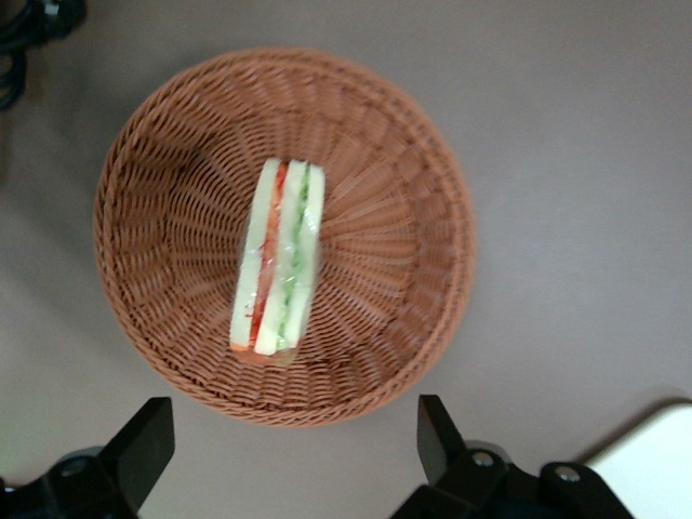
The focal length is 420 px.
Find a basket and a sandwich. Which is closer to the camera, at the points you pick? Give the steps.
Basket: pixel (395, 216), depth ≈ 34.5 cm
Sandwich: pixel (279, 256), depth ≈ 28.5 cm
Depths: 28.5 < 34.5
Answer: sandwich
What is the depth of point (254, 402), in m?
0.358
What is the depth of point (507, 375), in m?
0.388
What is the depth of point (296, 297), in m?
0.276
